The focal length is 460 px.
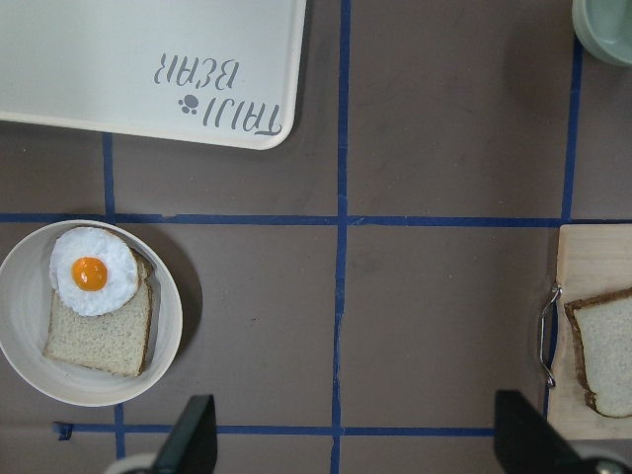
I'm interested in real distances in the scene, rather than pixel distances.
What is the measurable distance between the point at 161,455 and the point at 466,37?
470 mm

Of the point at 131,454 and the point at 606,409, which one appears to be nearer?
the point at 606,409

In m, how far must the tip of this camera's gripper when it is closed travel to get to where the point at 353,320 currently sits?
0.343

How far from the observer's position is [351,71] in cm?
46.5

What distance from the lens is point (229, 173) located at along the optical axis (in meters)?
0.479

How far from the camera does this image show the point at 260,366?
508mm

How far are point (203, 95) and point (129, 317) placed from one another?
0.799ft

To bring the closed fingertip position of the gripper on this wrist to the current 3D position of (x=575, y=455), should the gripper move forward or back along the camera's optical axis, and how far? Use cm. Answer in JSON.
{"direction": "back", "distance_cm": 4.8}

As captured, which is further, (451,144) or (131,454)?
(131,454)

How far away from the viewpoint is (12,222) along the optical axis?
0.487 m

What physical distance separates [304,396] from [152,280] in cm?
20.9

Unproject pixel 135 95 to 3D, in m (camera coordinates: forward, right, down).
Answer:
(0.466, -0.185, -0.144)

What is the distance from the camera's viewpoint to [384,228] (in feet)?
1.596

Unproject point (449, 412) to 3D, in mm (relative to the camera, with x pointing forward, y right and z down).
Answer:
(515, 148, 197)

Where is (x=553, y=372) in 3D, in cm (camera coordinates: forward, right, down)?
(50.0, 25.7, 14.8)

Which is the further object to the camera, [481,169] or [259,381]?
[259,381]

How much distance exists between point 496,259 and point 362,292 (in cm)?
14.7

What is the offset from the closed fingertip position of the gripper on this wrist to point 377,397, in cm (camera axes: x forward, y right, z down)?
(35.2, 5.5, 12.1)

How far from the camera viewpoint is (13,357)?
48.1cm

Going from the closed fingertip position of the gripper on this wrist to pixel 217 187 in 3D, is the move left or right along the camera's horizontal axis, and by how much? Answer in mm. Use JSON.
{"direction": "left", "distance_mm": 117}

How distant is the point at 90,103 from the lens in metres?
0.467

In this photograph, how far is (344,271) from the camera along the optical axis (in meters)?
0.493

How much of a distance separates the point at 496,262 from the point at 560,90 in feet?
0.613

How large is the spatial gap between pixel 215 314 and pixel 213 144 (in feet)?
0.595

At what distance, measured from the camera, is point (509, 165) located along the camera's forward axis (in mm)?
477
